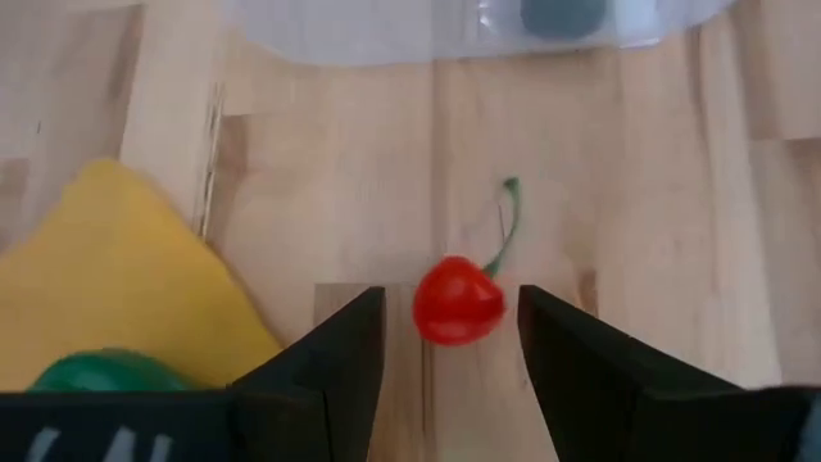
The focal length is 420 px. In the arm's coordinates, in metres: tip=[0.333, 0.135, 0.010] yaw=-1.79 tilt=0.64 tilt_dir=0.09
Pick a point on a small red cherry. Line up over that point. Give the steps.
Small red cherry: pixel (457, 304)
Where the gripper would land: (460, 306)
Offset right in the image ~ 0.000 m
Offset up in the image ~ 0.001 m
Image right, in the arm's axes = (cos(yaw), sin(yaw)) = (cos(-1.79), sin(-1.79)) = (-0.217, -0.976)
Image up, in the arm's axes = (-sin(yaw), cos(yaw)) = (0.976, -0.217)
Move = offset right * image right + offset up * image up = 0.000 * (-0.217, -0.976) + 0.001 * (0.976, -0.217) = (0.001, 0.000) m
Target = tip + move = (0.333, 0.135) + (0.001, 0.000) = (0.334, 0.135) m
Distance to move = sqrt(0.001**2 + 0.000**2) = 0.001 m
Lined up already (within 0.02 m)? 0.001 < 0.02, so yes
